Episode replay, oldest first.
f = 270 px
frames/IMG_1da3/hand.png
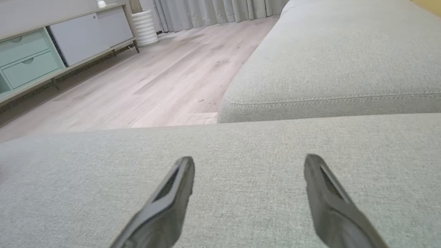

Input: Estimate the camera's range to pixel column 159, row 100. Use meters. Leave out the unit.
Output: 1.63
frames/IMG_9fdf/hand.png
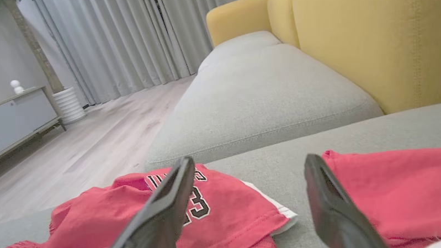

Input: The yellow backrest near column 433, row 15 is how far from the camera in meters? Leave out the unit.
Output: 0.42
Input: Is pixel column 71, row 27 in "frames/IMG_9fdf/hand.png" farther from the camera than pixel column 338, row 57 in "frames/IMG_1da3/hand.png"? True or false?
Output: true
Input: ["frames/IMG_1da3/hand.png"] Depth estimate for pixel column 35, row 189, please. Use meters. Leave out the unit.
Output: 0.32
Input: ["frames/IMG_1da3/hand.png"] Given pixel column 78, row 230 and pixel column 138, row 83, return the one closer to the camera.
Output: pixel column 78, row 230
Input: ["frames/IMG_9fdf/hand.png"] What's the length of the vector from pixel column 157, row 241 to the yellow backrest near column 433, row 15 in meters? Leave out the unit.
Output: 0.55
